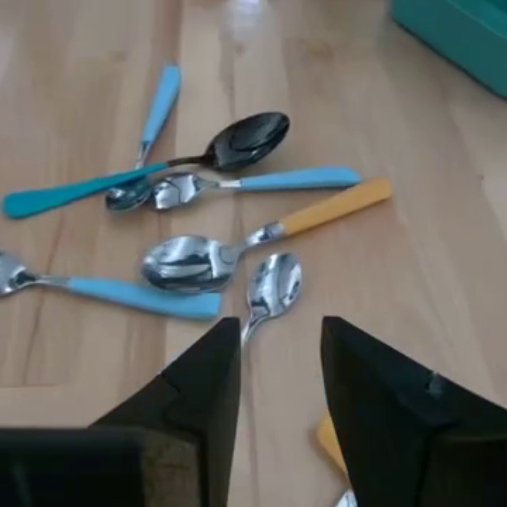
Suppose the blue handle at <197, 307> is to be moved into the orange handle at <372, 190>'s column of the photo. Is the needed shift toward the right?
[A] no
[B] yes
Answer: [B] yes
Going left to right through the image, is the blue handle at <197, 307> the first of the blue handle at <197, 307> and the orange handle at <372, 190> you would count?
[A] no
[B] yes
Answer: [B] yes
